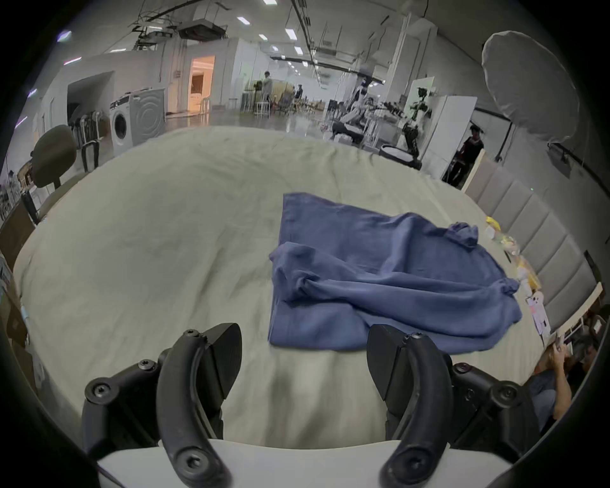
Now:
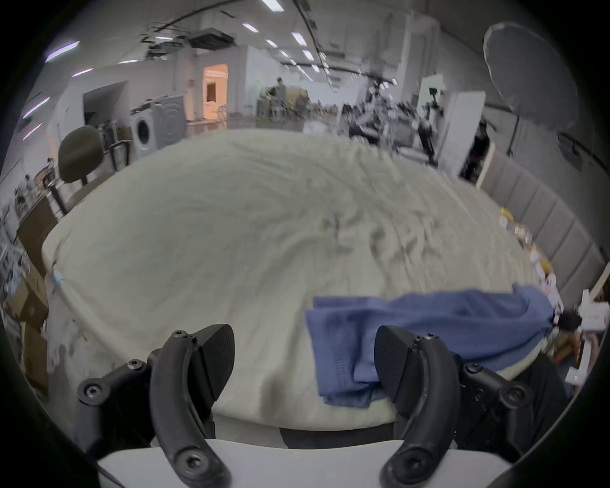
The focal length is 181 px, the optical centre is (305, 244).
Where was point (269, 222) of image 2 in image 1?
[193, 265]
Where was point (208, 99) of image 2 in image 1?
[193, 91]
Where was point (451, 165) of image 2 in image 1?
[435, 167]
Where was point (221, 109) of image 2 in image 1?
[205, 101]
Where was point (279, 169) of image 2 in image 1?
[229, 181]
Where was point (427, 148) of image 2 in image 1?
[412, 149]
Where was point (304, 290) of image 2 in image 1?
hidden
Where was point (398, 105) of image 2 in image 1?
[385, 104]
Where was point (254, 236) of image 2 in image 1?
[174, 286]
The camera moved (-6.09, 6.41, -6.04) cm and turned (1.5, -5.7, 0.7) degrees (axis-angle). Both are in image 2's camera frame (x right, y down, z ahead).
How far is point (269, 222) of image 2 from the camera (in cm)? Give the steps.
Same point in image 1: (193, 265)
Lens distortion: too large to triangulate
Estimated depth ≈ 26.3 cm
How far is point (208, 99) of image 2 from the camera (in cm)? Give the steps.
Same point in image 1: (193, 91)
Lens distortion: too large to triangulate
Estimated depth ≈ 473.8 cm
